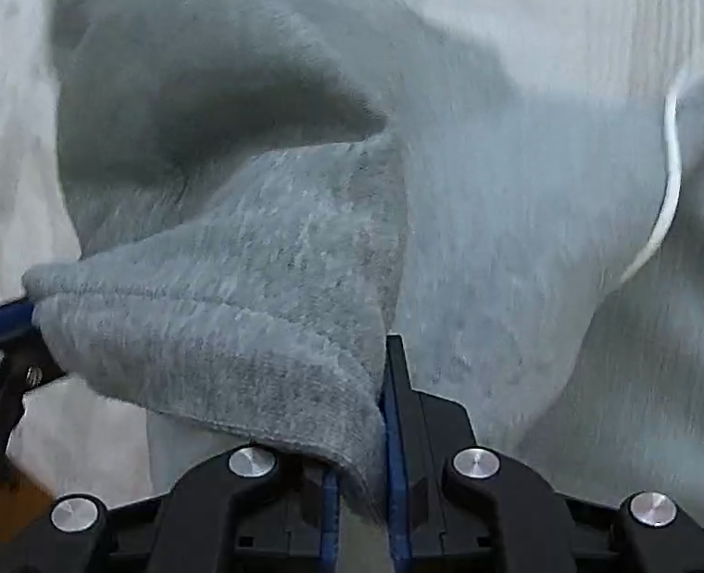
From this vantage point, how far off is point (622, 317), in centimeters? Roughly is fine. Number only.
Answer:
29
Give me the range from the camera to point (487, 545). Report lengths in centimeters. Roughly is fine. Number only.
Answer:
8
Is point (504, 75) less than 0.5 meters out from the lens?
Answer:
Yep
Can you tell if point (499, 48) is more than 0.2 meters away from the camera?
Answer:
Yep
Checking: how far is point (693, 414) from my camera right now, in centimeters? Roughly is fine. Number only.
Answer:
27
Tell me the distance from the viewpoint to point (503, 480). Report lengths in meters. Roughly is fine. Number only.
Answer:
0.08
